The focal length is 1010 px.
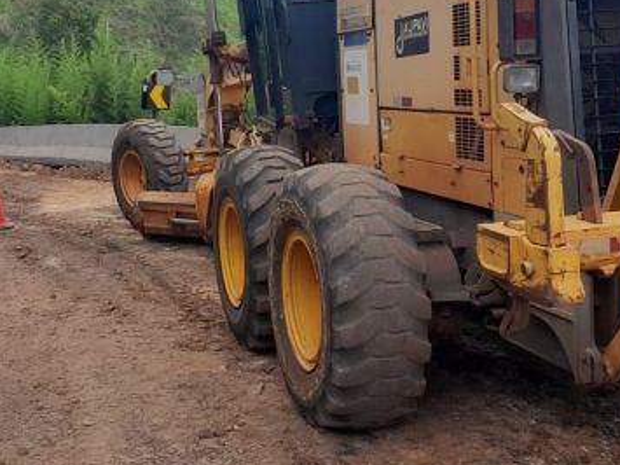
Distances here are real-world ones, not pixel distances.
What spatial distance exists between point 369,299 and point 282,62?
3419 mm

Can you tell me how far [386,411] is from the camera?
4.69 m

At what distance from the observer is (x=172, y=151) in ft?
34.2

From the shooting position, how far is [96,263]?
9.35 m

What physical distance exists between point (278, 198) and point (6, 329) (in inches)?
114

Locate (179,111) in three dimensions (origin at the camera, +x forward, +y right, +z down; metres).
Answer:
(18.09, -2.37, -2.20)

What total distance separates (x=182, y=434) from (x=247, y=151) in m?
1.95

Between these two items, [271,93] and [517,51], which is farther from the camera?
[271,93]

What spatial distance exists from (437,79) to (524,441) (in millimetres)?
1800

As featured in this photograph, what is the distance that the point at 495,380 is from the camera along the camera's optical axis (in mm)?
5604

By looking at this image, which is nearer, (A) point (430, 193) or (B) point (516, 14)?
(B) point (516, 14)

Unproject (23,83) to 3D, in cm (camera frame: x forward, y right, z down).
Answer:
(2299, -672, -352)

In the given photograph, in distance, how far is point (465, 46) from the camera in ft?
16.0

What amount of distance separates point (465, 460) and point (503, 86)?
166cm

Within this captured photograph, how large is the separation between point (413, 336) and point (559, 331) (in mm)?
609

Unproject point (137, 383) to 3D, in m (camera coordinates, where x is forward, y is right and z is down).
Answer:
(5.84, -1.01, 0.89)

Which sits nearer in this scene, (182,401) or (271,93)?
(182,401)

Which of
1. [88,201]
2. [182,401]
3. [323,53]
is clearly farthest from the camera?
[88,201]

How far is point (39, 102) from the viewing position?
2222cm

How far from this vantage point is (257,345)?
6159mm

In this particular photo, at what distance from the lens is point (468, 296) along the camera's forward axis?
4.80 metres

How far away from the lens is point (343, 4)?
20.5 feet

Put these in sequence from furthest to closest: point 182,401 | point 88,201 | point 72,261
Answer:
point 88,201 > point 72,261 > point 182,401
